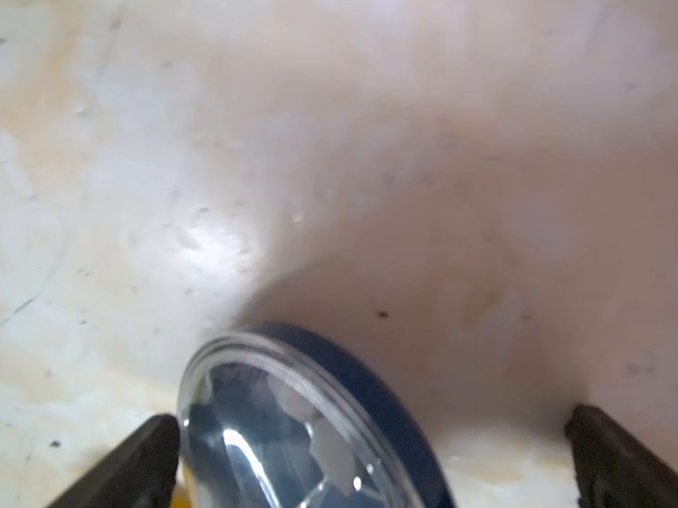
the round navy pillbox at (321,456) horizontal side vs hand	left
